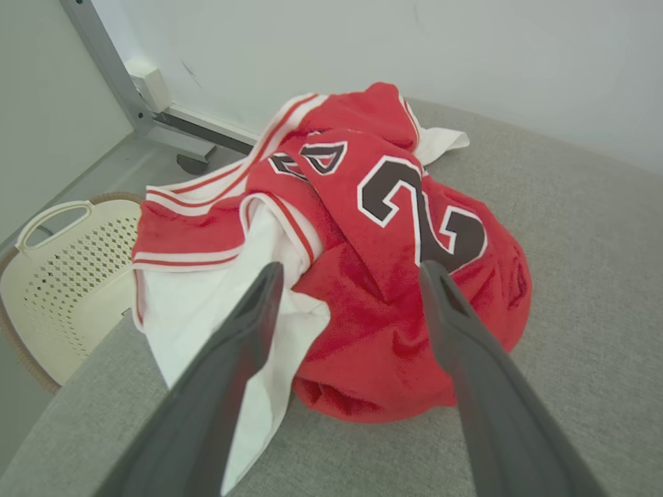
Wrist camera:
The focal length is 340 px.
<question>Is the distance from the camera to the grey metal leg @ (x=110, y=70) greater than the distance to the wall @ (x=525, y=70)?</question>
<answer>Yes</answer>
